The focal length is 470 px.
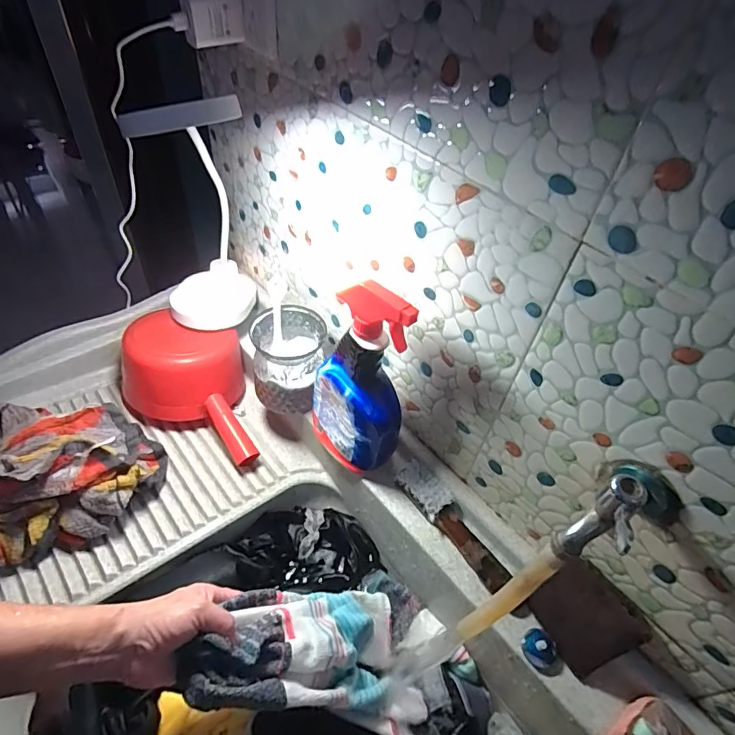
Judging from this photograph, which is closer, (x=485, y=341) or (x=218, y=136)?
(x=485, y=341)

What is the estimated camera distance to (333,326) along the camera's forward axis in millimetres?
687

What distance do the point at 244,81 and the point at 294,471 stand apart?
20.84 inches

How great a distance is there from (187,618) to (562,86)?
50.2cm

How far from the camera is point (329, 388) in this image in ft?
1.90

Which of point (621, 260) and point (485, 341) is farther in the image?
point (485, 341)

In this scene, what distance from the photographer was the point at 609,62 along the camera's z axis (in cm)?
27.1

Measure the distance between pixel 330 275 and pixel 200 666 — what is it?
459 mm

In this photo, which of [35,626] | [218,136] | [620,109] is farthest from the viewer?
[218,136]

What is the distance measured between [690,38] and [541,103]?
0.09 metres

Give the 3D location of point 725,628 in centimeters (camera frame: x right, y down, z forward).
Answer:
(29.8, 21.7, 38.9)

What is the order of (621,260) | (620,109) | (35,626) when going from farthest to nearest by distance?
(35,626)
(621,260)
(620,109)

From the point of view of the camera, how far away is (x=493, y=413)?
1.625ft

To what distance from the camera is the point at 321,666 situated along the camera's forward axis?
1.551ft

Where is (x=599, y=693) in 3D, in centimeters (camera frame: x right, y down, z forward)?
(23.7, 33.3, 47.8)

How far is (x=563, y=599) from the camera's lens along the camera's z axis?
0.49m

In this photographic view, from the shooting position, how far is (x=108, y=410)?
633 mm

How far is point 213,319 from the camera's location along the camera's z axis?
0.73 metres

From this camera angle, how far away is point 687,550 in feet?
1.27

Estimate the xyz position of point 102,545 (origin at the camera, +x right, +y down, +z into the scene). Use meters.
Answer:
(-0.326, 0.219, 0.576)

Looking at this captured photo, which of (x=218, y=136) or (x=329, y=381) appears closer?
(x=329, y=381)

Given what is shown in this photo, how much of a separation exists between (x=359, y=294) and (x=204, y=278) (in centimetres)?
42.0

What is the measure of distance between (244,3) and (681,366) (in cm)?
53.3
